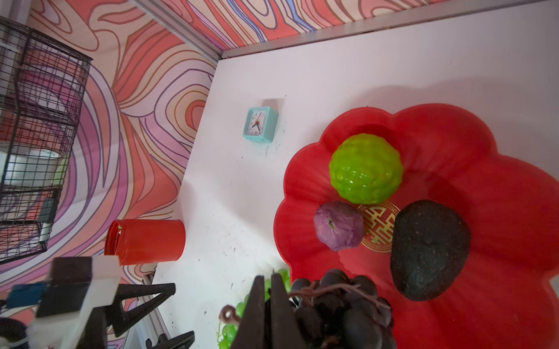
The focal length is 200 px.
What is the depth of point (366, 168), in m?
0.206
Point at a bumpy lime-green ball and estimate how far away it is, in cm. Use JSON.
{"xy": [366, 169], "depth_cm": 20.6}
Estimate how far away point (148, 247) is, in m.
0.461
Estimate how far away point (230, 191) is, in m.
0.449
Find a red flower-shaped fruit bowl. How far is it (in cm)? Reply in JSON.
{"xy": [498, 187], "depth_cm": 16.7}
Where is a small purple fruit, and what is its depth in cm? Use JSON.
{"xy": [338, 224], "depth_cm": 22.8}
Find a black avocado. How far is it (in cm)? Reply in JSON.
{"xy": [430, 251], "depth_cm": 17.2}
